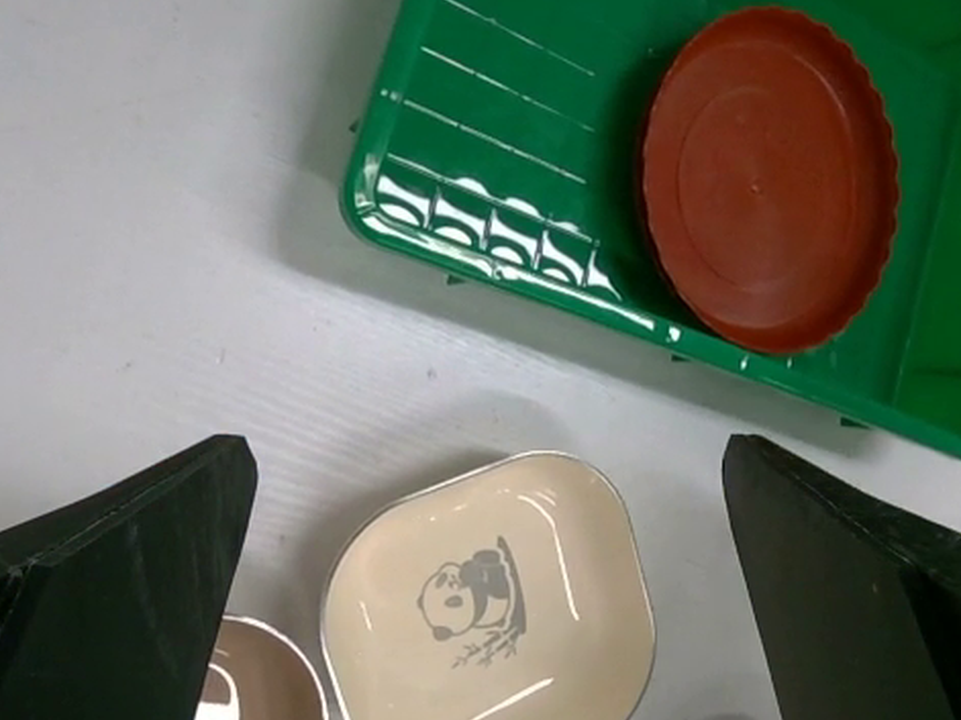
**Question:** Left/right offset of the red plate at (766,170) with respect to the end effector (cm)? A rough figure will do. Spell it out.
**Answer:** right by fourteen centimetres

**Question:** What is the remaining forward travel for the fingers to reach the cream plate at (490,629) (cm)? A rough figure will do. Spell it out.
**Answer:** six centimetres

**Question:** In which lateral direction, left or right, does the bin at (531,47) sit relative to the gripper?
**Answer:** right

**Question:** how far in front of the tool tip is the red plate at (766,170), along the approach
(Unit: cm) A rough figure will do. Spell it out.
**Answer:** twenty-six centimetres

